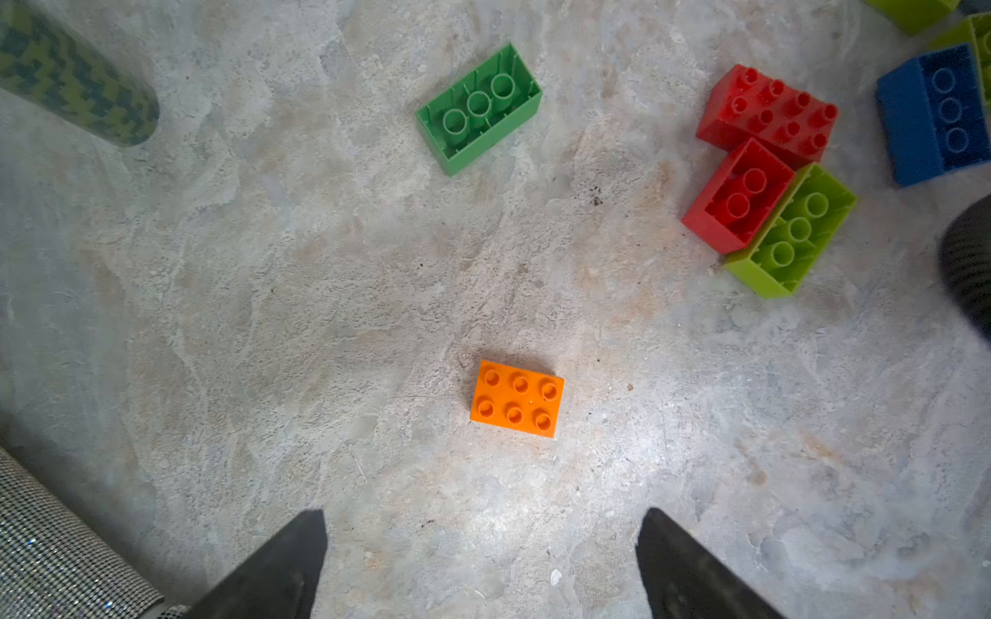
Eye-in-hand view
the orange brick at pixel (517, 396) span ... 4.7cm
range to the green can at pixel (84, 104) ... 17.2cm
